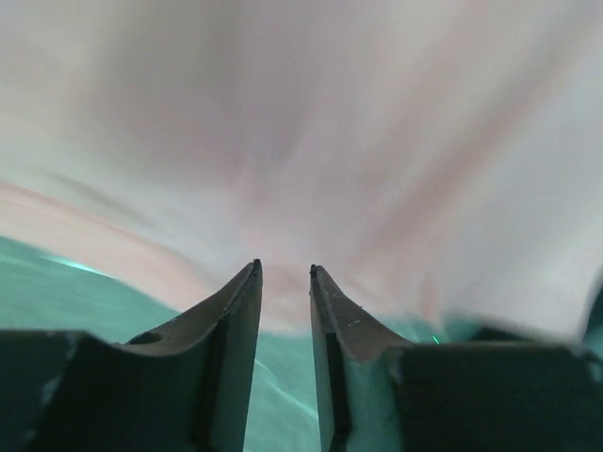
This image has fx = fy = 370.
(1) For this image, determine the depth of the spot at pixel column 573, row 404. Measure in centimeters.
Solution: Around 3.0 centimeters
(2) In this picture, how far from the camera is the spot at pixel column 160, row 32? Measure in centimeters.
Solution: Around 15.0 centimeters
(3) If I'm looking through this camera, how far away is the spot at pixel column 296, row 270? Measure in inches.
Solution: Around 9.1 inches
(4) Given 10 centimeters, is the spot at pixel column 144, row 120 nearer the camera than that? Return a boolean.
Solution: False
